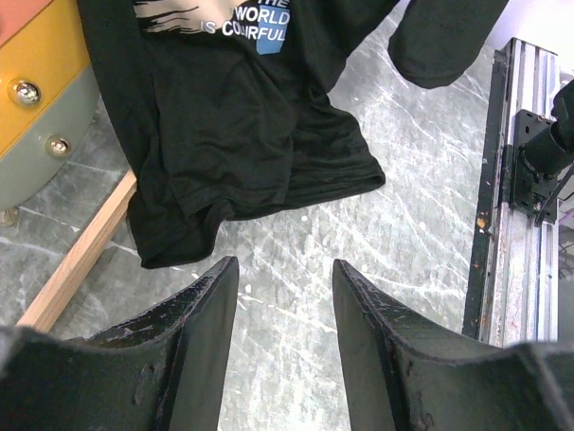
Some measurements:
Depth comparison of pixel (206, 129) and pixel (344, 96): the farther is pixel (344, 96).
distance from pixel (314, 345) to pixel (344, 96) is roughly 36.5 centimeters
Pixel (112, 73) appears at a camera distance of 35.4 centimeters.
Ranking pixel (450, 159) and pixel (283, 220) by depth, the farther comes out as pixel (450, 159).
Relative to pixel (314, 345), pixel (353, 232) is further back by 6.7 centimeters.
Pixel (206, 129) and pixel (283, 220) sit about 14.0 centimeters from each other.
